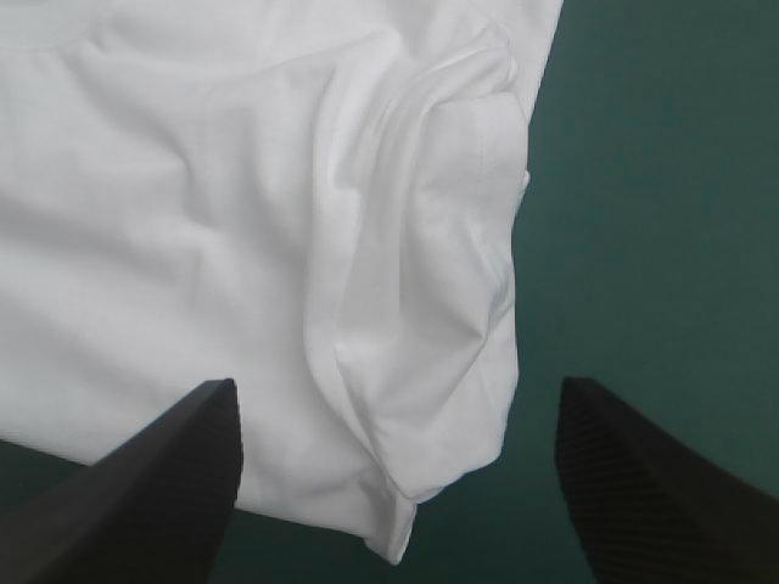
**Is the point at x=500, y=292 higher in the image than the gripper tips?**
Yes

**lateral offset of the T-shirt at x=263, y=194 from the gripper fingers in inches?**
2.3 to the left

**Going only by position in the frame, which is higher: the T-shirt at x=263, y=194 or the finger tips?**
The T-shirt at x=263, y=194

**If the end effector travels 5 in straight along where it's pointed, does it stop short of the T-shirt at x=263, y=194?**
Yes

